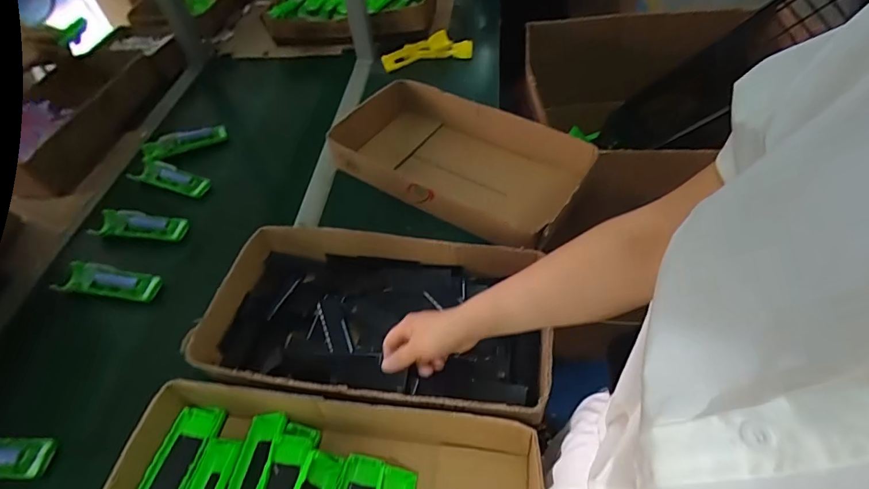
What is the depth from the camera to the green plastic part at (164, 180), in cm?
91.0
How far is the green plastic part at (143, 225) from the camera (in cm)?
82.0
